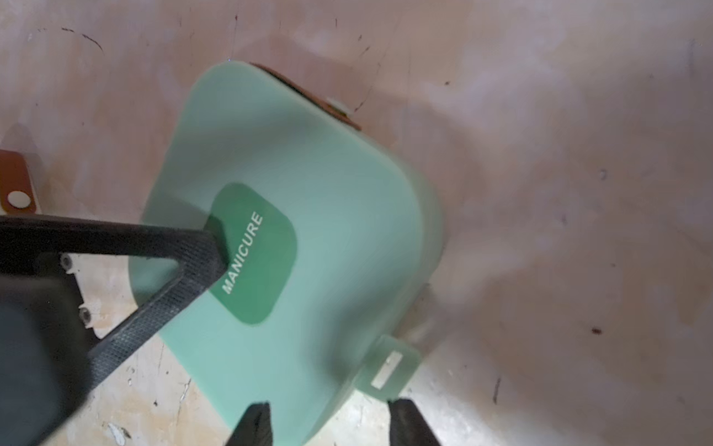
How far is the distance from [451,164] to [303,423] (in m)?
0.10

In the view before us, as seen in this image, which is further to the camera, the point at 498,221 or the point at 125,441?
the point at 125,441

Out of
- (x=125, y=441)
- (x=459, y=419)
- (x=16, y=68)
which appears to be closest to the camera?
(x=459, y=419)

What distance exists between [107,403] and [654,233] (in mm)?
264

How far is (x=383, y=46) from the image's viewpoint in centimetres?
13.7

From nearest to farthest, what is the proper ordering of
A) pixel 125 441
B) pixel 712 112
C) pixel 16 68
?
pixel 712 112 → pixel 125 441 → pixel 16 68

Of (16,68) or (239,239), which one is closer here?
(239,239)

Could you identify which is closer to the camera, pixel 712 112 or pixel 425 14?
pixel 712 112

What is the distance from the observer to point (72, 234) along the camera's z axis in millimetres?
126

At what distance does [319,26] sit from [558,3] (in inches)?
3.22

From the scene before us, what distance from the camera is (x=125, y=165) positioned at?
0.20 m

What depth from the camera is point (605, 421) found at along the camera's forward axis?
112 millimetres

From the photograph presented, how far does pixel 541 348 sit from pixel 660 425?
0.03 meters

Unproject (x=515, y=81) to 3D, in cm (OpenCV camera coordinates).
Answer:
(4.9, -4.1, 12.1)

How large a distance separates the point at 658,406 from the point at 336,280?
93 millimetres

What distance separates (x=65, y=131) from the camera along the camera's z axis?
22.3 centimetres

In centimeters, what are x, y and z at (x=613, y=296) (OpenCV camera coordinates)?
(7.1, 1.9, 11.1)

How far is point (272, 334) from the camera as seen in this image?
0.437ft

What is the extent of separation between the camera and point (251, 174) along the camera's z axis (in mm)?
135

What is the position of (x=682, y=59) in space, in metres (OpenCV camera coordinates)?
(0.084, -0.040, 0.106)

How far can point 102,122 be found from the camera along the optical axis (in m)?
0.21

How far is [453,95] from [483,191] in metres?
0.03

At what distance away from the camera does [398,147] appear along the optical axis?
0.443 feet
